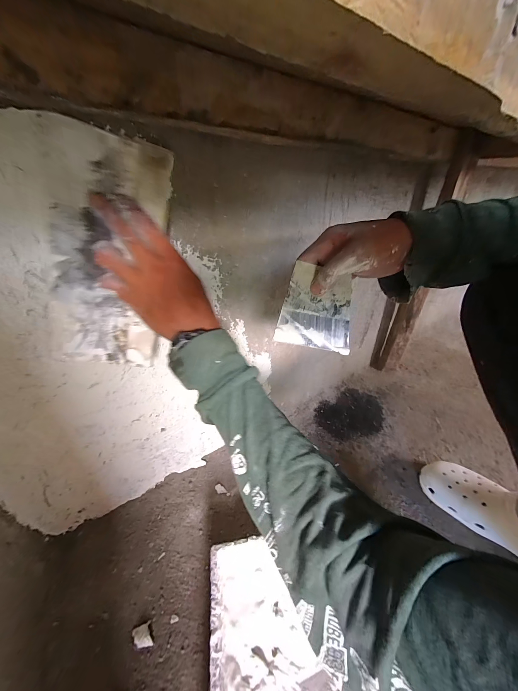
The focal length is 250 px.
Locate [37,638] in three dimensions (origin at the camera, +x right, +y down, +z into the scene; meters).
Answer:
(-0.293, 0.388, 0.336)

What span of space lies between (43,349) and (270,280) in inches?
13.66

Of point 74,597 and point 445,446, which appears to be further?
point 445,446

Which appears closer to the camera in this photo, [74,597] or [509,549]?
[74,597]

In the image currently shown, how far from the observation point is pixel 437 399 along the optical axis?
2.487 ft

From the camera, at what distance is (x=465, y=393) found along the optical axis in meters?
0.783

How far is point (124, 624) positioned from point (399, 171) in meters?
0.933

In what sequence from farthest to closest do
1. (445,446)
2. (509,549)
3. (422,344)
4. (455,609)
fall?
(422,344) → (445,446) → (509,549) → (455,609)

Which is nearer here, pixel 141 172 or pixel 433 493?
pixel 141 172

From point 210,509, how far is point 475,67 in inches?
25.07

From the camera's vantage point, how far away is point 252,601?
1.188 ft

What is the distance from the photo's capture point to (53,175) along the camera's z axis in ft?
0.811

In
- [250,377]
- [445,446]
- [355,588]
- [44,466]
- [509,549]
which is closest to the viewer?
[355,588]

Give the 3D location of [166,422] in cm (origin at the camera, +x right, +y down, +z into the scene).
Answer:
(-17.0, 14.2, 46.7)

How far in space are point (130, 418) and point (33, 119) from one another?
374 mm

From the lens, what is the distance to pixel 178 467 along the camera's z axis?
53.6cm

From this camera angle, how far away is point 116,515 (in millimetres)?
476

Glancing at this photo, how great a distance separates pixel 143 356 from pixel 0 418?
0.187 meters

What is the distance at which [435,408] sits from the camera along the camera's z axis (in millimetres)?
730

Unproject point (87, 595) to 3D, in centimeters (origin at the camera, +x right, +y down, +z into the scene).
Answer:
(-25.9, 37.7, 38.3)

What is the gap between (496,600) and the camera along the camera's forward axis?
0.413ft

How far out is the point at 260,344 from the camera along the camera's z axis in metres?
0.525

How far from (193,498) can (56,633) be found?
23.5cm
